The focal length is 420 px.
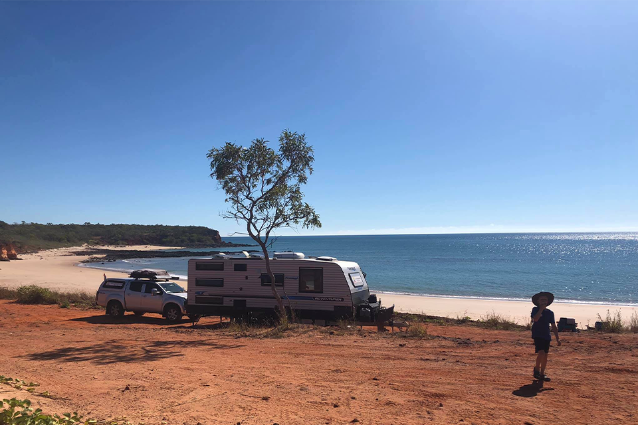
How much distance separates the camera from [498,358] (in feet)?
29.6

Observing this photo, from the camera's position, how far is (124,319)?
17.2 meters

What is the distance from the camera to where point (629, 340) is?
11922mm

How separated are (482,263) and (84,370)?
6678cm

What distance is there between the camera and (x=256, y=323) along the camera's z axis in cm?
1489

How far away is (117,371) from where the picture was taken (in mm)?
7613

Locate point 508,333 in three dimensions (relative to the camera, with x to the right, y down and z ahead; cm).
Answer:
(680, 436, 1499)

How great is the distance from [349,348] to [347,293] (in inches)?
175

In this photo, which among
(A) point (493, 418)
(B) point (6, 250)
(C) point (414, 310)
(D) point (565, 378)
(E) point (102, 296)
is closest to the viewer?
(A) point (493, 418)

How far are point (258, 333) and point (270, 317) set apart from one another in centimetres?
240

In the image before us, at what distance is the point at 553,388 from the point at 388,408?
297cm

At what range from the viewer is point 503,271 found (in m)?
53.8

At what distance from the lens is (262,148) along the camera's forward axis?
1438 centimetres

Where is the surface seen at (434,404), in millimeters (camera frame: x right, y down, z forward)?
(1628, 2691, 5852)

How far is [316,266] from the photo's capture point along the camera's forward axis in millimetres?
14812

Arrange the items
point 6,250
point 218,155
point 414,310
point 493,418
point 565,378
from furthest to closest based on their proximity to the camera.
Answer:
1. point 6,250
2. point 414,310
3. point 218,155
4. point 565,378
5. point 493,418

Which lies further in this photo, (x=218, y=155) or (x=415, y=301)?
(x=415, y=301)

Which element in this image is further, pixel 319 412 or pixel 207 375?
pixel 207 375

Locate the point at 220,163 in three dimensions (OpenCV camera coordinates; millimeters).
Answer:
(-3379, -1672, 14273)

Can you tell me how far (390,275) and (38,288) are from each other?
3677 centimetres

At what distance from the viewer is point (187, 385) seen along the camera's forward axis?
21.8 ft

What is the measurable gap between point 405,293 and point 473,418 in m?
30.1

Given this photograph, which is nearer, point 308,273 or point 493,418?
point 493,418
